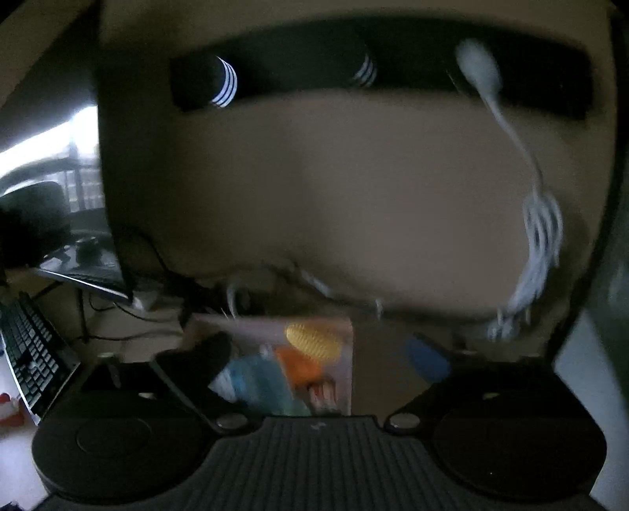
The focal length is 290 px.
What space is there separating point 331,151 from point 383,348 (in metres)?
0.248

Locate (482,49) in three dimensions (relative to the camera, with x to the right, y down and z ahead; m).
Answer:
(0.134, -0.179, 0.165)

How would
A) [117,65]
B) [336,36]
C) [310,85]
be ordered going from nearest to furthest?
1. [336,36]
2. [310,85]
3. [117,65]

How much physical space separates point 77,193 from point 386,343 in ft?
1.514

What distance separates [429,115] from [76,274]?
546 millimetres

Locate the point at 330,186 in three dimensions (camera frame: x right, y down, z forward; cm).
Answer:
(1.3, -9.3, 33.1)

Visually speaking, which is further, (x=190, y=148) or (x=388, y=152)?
(x=190, y=148)

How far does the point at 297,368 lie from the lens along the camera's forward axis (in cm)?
30.6

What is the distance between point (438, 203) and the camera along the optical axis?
0.995ft

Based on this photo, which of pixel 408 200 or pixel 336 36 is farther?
pixel 408 200

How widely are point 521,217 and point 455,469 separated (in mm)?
324

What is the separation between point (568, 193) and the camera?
239mm

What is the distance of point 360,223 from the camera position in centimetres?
34.4

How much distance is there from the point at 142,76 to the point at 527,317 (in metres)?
0.630

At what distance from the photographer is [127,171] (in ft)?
1.333

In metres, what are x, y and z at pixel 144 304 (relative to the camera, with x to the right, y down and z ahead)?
(-0.305, 0.064, 0.449)

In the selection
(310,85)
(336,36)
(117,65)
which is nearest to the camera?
(336,36)

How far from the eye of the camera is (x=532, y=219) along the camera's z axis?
0.859 feet

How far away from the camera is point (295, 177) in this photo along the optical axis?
339 millimetres

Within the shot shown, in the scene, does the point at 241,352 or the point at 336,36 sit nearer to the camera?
the point at 336,36

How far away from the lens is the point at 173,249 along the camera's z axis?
0.456 metres

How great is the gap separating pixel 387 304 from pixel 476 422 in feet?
1.077

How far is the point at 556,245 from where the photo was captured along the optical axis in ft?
0.797
